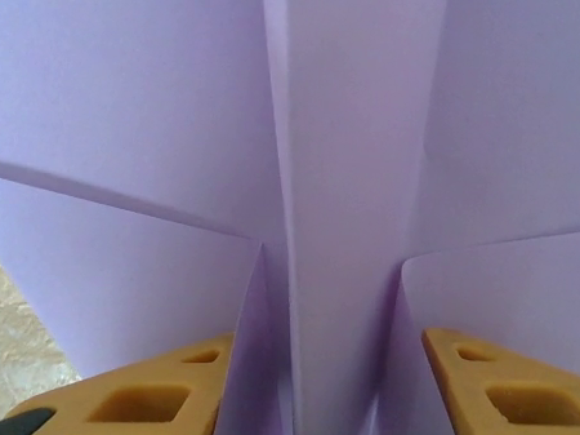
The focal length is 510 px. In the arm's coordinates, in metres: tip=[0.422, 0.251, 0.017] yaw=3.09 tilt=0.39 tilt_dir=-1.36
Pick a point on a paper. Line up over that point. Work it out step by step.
Paper: at (352, 70)
Spot straight below the gripper: (339, 353)
Offset right in the image ≈ 0.002 m
Offset up in the image ≈ 0.051 m
Image right, in the arm's axes = (cos(yaw), sin(yaw)) = (cos(3.09), sin(3.09)) = (-0.999, 0.052)
Image up, in the arm's axes = (-sin(yaw), cos(yaw)) = (-0.052, -0.999)
Move = offset right × image right + offset up × image up = 0.002 × (-0.999, 0.052) + 0.051 × (-0.052, -0.999) = (-0.005, -0.051) m
New position = tip + move = (0.422, 0.251) + (-0.005, -0.051) = (0.417, 0.200) m
Distance to move = √((-0.005)² + (-0.051)²) = 0.051 m
Lined up before the move (within 0.02 m)? 0.051 ≥ 0.02, so no
